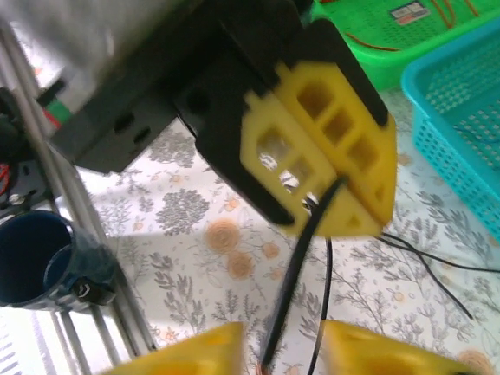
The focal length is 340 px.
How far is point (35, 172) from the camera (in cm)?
42.1
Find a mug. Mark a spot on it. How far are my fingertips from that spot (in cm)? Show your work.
Where the fingertips would meet: at (284, 336), depth ≈ 9.3 cm
Mug: at (44, 260), depth ≈ 35.9 cm
Ahead = object depth - fingertip depth = 35.9 - 9.3 = 26.6 cm
Right of the fingertips ≈ -25.4 cm
Down from the fingertips ≈ 2.1 cm
Straight-line distance = √(ahead² + right² + down²) = √(26.6² + (-25.4)² + 2.1²) = 36.8 cm
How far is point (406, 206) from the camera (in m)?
0.40
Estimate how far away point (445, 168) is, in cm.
37.5
